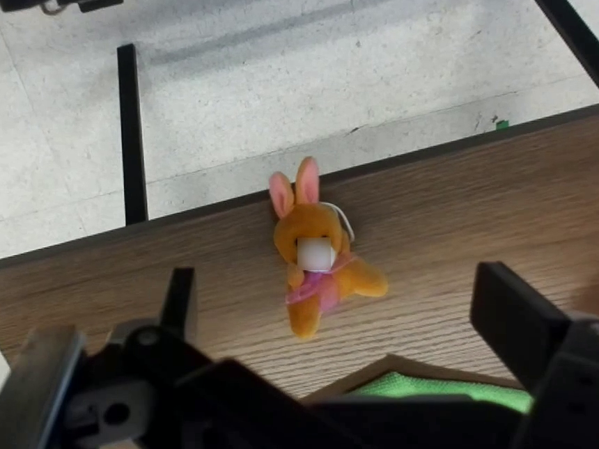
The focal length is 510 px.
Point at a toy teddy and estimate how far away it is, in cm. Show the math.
Location: (329, 274)
Edge pixels: (269, 185), (338, 303)
Size in the image = √((338 − 269)² + (303 − 185)²) = 137 px
True size ≈ 8.0 cm
Distance from the camera = focal length × true size ÷ size in the image = 510 × 8.0 ÷ 137 = 29.8 cm
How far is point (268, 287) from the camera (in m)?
0.322
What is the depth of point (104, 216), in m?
1.126
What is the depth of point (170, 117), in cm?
103.1
